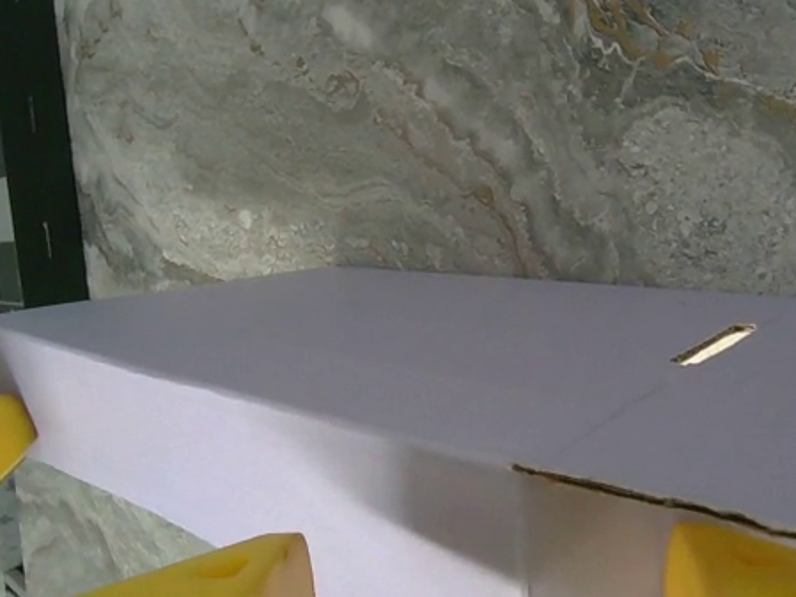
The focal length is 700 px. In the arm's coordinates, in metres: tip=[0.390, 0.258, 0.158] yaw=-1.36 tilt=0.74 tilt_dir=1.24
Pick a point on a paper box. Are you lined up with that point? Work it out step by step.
Paper box: at (484, 449)
Going straight down, the gripper lands at: (493, 559)
Error right in the picture: about -0.003 m
Error up in the picture: about 0.015 m
Picture right, in the arm's axes = (cos(yaw), sin(yaw)) = (cos(-1.36), sin(-1.36)) = (0.209, -0.978)
Picture up, in the arm's axes = (-sin(yaw), cos(yaw)) = (0.978, 0.209)
Move = error right * picture right + error up * picture up = -0.003 * (0.209, -0.978) + 0.015 * (0.978, 0.209) = (0.014, 0.006) m
Goal = tip + move = (0.390, 0.258) + (0.014, 0.006) = (0.404, 0.264) m
Length of the move = sqrt(0.014^2 + 0.006^2) = 0.015 m
Lined up (within 0.02 m)? 0.015 < 0.02, so yes
